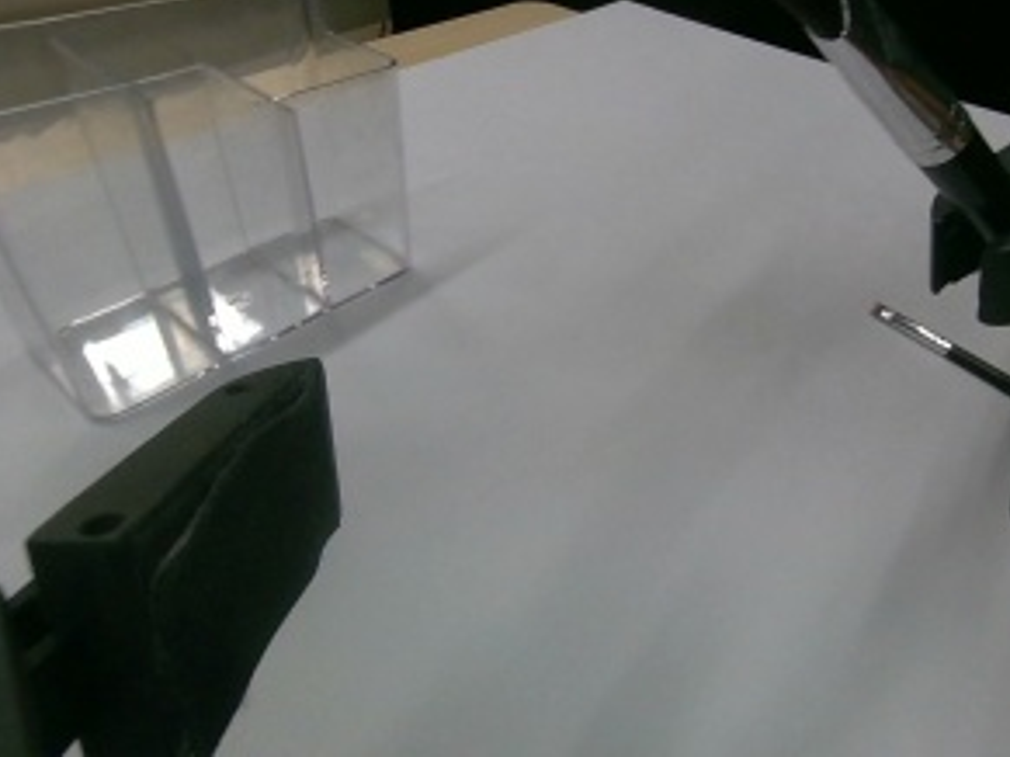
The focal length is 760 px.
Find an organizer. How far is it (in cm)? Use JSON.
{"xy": [161, 137], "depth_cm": 20.3}
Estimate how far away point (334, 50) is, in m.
0.273
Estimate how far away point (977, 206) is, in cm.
15.1
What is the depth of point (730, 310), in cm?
30.6
